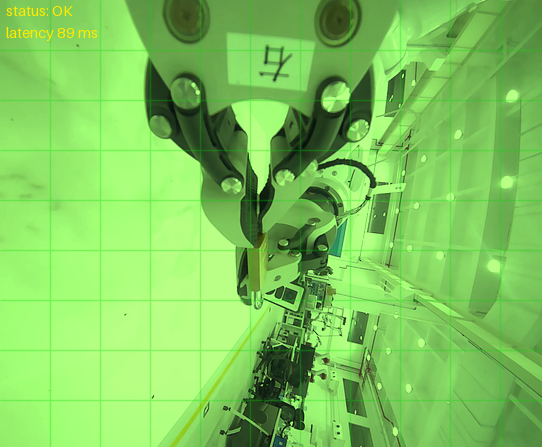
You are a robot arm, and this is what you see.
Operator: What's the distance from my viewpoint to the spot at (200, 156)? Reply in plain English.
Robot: It's about 75 mm away.
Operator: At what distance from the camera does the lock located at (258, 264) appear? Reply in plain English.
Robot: 130 mm or so.
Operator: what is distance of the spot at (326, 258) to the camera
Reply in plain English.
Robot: About 174 mm from the camera.
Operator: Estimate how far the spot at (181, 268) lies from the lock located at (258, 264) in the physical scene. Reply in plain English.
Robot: They're about 200 mm apart.
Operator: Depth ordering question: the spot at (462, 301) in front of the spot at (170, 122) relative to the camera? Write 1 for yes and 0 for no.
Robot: 0
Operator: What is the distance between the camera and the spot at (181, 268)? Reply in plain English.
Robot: The depth is 290 mm.
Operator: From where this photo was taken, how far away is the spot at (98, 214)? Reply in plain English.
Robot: 171 mm, roughly.
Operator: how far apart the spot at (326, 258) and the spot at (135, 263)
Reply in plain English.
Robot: Around 196 mm, point to point.
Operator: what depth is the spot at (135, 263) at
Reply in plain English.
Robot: Looks like 214 mm.
